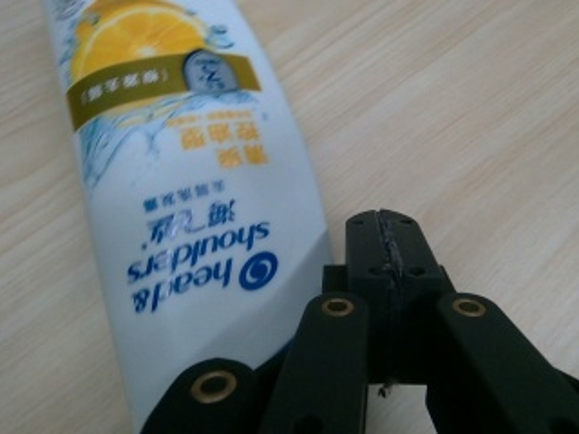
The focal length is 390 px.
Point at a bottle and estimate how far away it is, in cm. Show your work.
Location: (248, 237)
Endpoints: (89, 215), (310, 170)
Size in the image = √((310 − 89)² + (215 − 170)²) = 226 px
Physical size ≈ 6.5 cm
Distance from the camera = focal length × physical size / size in the image = 390 × 6.5 / 226 = 11.2 cm
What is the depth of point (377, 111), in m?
0.15
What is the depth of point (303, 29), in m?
0.16
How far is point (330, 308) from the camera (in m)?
0.07
